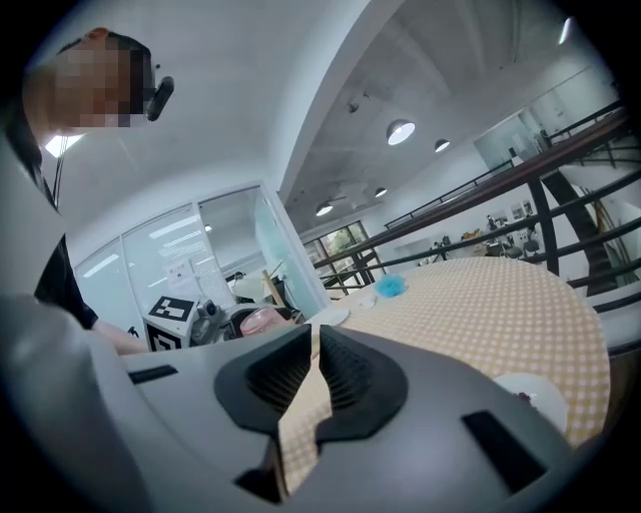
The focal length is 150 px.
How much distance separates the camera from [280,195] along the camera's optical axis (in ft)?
7.321

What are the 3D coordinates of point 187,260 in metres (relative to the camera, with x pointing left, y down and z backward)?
(1.497, 0.088, -1.435)

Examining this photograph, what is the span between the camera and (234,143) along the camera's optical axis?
6.426ft

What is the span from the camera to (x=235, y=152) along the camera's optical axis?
193.2 centimetres

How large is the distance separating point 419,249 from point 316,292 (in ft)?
21.825

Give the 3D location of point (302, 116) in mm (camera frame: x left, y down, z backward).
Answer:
(127, -1201, -1070)

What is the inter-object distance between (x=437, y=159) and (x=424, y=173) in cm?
76.0

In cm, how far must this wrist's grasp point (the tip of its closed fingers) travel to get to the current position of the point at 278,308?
15.2

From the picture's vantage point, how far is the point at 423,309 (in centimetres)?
39.4

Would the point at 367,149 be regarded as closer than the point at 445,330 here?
No

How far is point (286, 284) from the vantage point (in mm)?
2841

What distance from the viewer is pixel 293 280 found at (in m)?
2.336

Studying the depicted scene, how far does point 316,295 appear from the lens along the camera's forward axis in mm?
1939

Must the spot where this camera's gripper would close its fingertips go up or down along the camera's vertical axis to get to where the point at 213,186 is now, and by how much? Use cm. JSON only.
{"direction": "up", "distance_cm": 93.2}

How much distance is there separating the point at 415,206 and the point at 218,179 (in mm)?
7005

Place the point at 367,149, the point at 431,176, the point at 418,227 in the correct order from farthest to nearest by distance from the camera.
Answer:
the point at 431,176
the point at 367,149
the point at 418,227

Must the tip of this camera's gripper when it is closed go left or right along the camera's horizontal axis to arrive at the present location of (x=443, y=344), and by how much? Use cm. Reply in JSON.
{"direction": "right", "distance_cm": 27.8}

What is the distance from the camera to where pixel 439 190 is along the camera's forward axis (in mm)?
4703

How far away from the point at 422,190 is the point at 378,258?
11.949 feet

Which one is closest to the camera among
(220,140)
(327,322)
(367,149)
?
(327,322)

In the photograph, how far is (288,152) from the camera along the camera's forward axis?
1489 mm

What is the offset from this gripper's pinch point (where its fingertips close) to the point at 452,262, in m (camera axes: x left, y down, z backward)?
(-0.594, -0.011, -0.424)

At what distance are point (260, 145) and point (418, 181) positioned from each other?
6107 mm

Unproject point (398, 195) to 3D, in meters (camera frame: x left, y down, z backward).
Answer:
(-3.720, -2.608, -6.258)

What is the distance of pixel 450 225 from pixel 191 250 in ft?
25.312

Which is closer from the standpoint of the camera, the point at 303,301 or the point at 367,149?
the point at 303,301

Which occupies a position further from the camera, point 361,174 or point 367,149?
point 361,174
